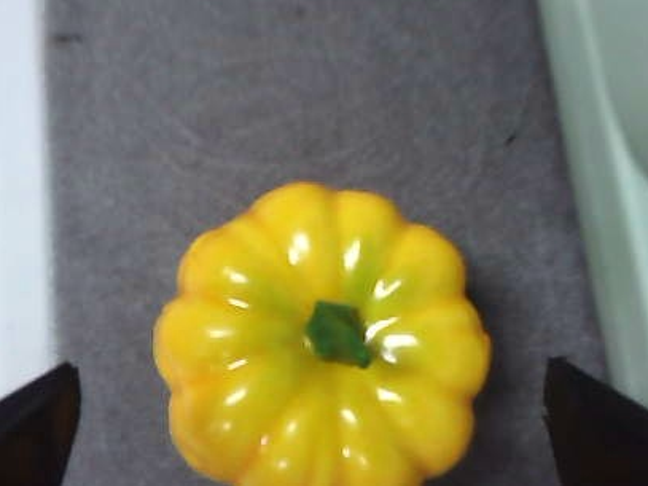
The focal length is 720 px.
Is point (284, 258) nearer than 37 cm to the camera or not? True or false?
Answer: true
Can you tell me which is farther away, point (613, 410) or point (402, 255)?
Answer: Point (402, 255) is farther.
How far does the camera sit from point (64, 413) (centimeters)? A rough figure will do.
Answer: I'd estimate 12 cm.
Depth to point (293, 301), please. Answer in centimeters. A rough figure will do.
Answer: Around 16 cm.
